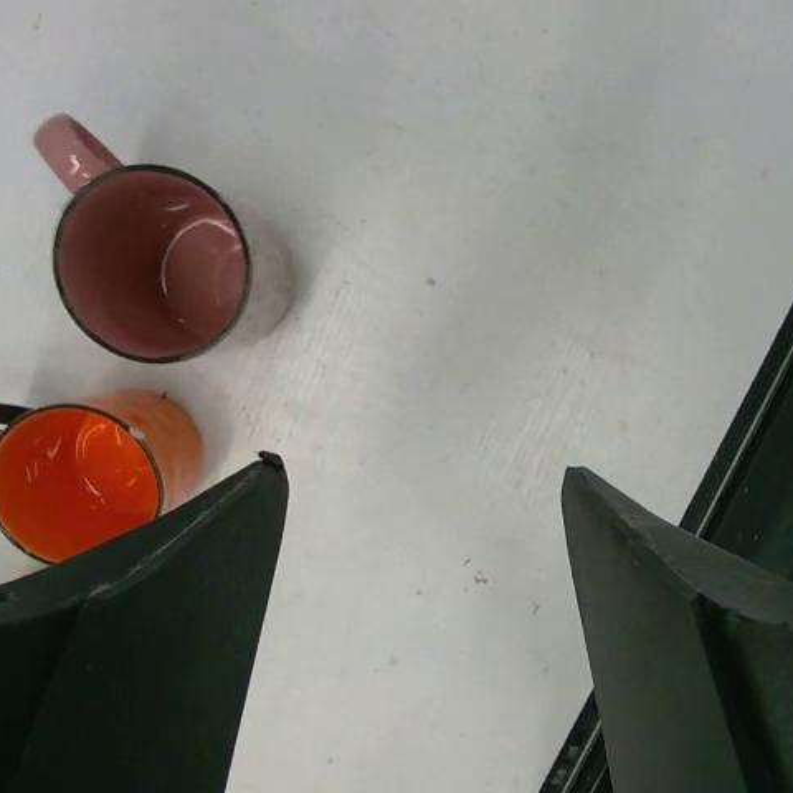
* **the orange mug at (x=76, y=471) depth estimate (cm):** 39.7
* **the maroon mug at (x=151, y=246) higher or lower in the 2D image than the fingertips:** higher
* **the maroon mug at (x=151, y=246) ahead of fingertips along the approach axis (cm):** 21.8
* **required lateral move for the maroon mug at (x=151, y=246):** left
